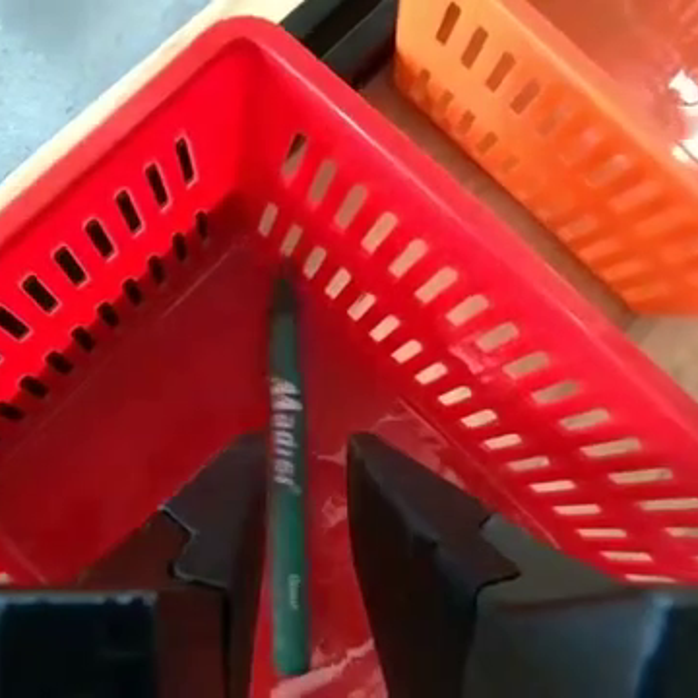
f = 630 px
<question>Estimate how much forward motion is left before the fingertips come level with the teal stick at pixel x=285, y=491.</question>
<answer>1.5 centimetres</answer>
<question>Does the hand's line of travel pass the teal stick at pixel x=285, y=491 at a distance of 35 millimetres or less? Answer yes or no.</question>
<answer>Yes</answer>
